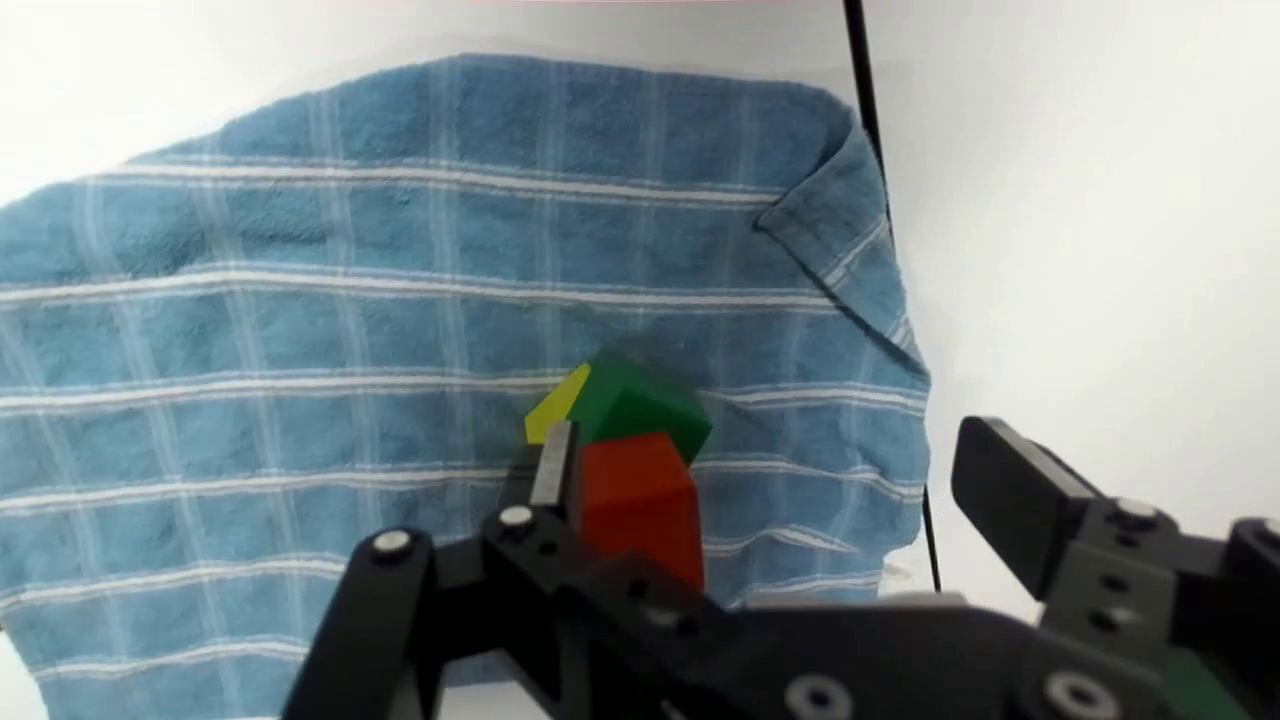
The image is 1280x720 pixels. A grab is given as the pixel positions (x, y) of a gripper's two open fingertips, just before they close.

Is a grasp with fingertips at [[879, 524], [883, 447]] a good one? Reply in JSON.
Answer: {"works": false, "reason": "too_narrow"}

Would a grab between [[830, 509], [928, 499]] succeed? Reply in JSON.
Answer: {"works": true}

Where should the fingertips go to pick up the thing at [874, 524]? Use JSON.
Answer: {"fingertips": [[832, 500], [931, 505]]}

